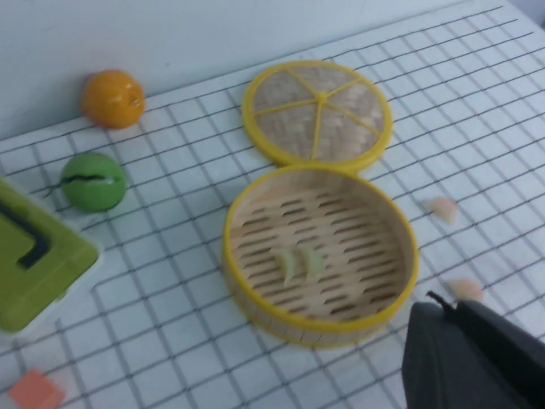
(1) depth of the steamer @ (316,329)
I need it in cm. Round it.
Solution: Approximately 53 cm.
(2) Tell me how far it is between point (143,313) and the steamer @ (316,329). I need it in cm. Round it.
Solution: Approximately 20 cm.
(3) Camera distance of point (344,34)? I need it in cm. Round it.
Solution: Approximately 88 cm.
(4) Is the separation between point (41,208) and the camera under 88 cm? True or false?
Solution: True.
